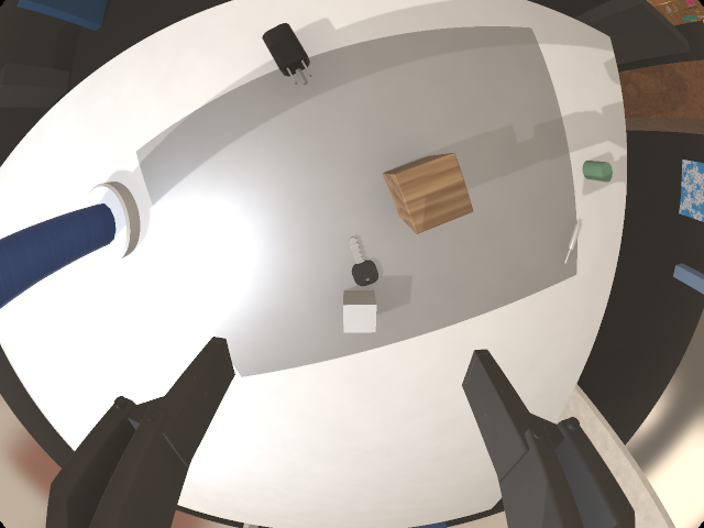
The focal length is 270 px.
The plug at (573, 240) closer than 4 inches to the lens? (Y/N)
N.

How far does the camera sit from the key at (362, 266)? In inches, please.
9.5

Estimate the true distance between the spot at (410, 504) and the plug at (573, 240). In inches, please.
25.3

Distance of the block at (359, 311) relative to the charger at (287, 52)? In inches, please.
8.7

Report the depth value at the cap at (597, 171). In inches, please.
7.3

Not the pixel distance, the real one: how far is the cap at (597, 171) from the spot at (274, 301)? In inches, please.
14.3

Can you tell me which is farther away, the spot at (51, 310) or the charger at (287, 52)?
spot at (51, 310)

